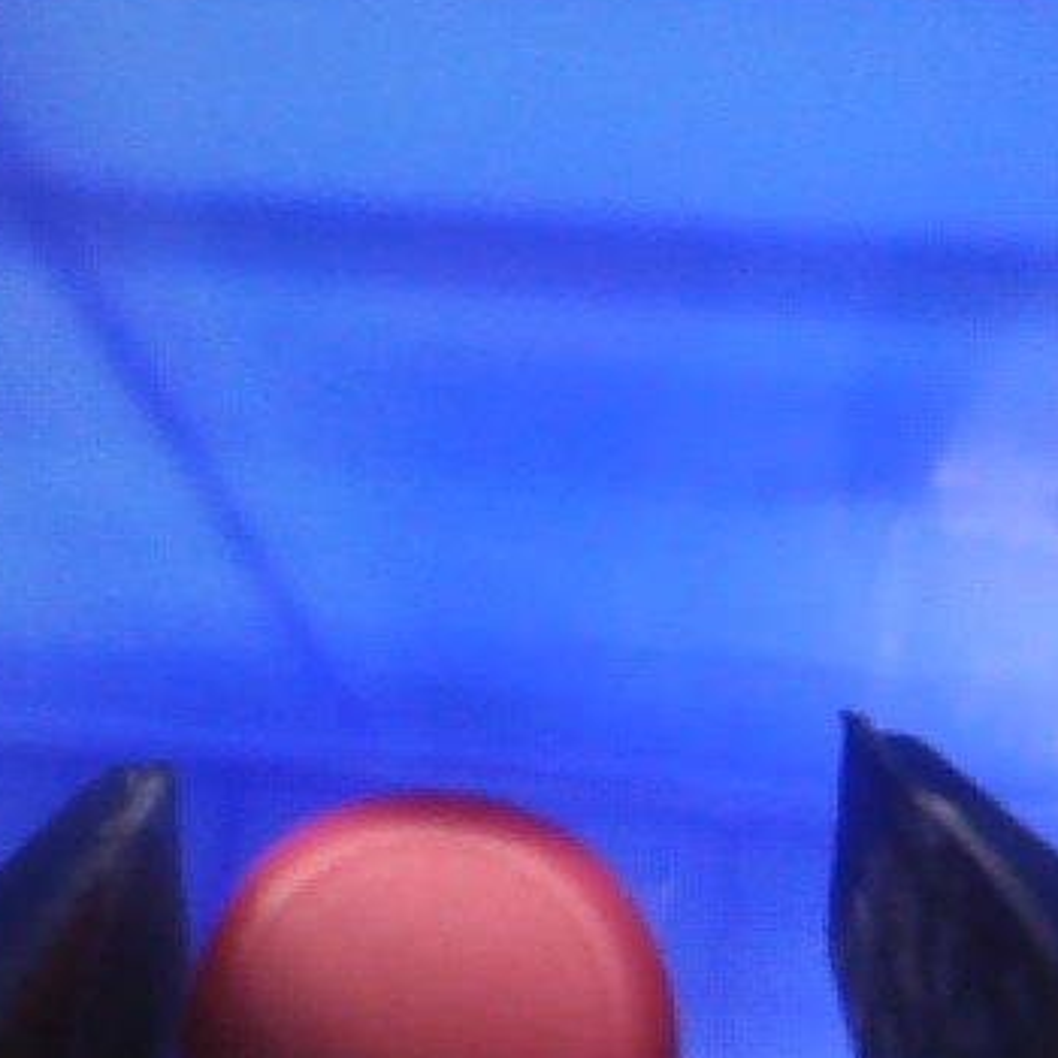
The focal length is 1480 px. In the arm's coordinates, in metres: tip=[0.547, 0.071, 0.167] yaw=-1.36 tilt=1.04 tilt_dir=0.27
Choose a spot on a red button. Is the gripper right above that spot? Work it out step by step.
Red button: at (430, 1008)
Going straight down, the gripper lands at: (513, 880)
Error right in the image ≈ -0.007 m
Error up in the image ≈ -0.010 m
Image right, in the arm's axes = (cos(yaw), sin(yaw)) = (cos(-1.36), sin(-1.36)) = (0.209, -0.978)
Image up, in the arm's axes = (-sin(yaw), cos(yaw)) = (0.978, 0.209)
Move = error right × image right + error up × image up = -0.007 × (0.209, -0.978) + (-0.010) × (0.978, 0.209) = (-0.011, 0.005) m
Goal = tip + move = (0.547, 0.071) + (-0.011, 0.005) = (0.536, 0.076) m
Length of the move = √((-0.011)² + 0.005²) = 0.012 m
Lined up (within 0.02 m)? 0.012 < 0.02, so yes
